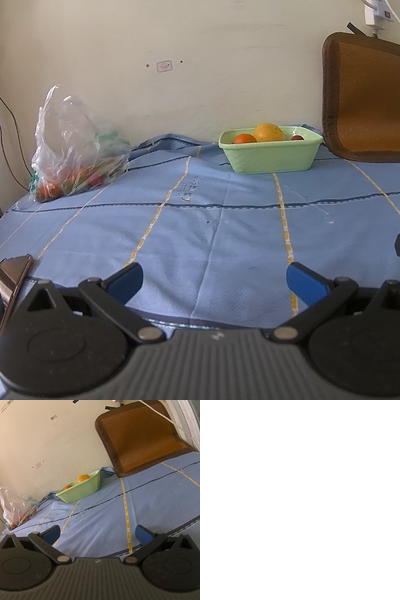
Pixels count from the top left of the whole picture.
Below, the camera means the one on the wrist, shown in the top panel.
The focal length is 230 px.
* **Euclidean the blue cloth near (212,221)–the green basket near (270,154):** 150 mm
* **camera depth of the blue cloth near (212,221):** 259 mm
* **the green basket near (270,154) camera distance:** 330 mm
* **excess range of the spot at pixel (114,267) relative to the spot at pixel (314,288):** 118 mm
* **nearer the camera, the spot at pixel (368,204) or the spot at pixel (266,309):** The spot at pixel (266,309)
